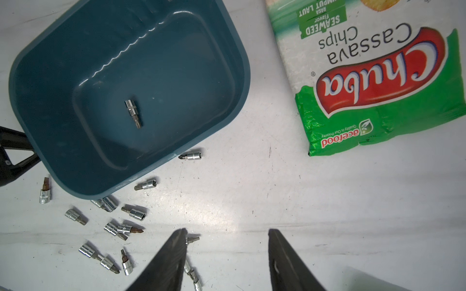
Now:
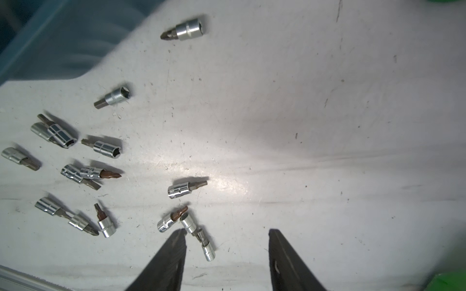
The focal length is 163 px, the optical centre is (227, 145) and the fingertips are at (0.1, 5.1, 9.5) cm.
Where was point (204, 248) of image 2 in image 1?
[194, 284]
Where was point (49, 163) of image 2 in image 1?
[93, 220]
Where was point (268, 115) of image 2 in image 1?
[236, 199]
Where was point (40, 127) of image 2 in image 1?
[97, 200]
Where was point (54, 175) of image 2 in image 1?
[95, 228]
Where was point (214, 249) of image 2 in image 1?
[202, 285]
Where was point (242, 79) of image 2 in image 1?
[222, 180]
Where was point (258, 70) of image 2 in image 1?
[230, 176]
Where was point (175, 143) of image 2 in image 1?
[180, 212]
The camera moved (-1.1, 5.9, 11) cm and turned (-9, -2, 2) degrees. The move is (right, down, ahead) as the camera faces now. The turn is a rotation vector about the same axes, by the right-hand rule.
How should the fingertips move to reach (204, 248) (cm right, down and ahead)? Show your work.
Same point in image 1: (194, 284)
Lens distortion: small
Without the rotation = (194, 284) rotated by (9, 2, -2) degrees = (207, 245)
Parallax in x = 207 - 204 = 3 px, too small to triangulate
Estimated depth: about 17.3 cm
Right of the camera: about -2.5 cm
Down from the camera: about 10.2 cm
Offset = (right, down, depth) - fingertips = (-2.5, 10.2, 17.3) - (0.1, 5.1, 9.5) = (-2.6, 5.1, 7.8) cm
Between the fingers? no
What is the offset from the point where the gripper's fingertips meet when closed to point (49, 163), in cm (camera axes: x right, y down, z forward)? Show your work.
Same point in image 1: (93, 220)
Lens distortion: small
Without the rotation = (93, 220) rotated by (9, 2, -2) degrees = (112, 193)
Parallax in x = 112 - 49 = 63 px
Pixels from centre = 112 - 227 = -115 px
Depth = (focal length * move right - pixels from centre * move ahead) / parallax = (163 * (-1.1) - (-115) * 11) / 63 = (-179.3 - (-1265)) / 63 = 1085.7 / 63 = 17.2 cm
Right of the camera = (x - centre x) * depth / focal length = (49 - 227) * 17.2 / 163 = -18.8 cm
Down from the camera = (y - centre y) * depth / focal length = (163 - 145) * 17.2 / 163 = 1.9 cm
Offset = (right, down, depth) - fingertips = (-18.8, 1.9, 17.2) - (0.1, 5.1, 9.5) = (-18.9, -3.2, 7.7) cm
Between the fingers? no
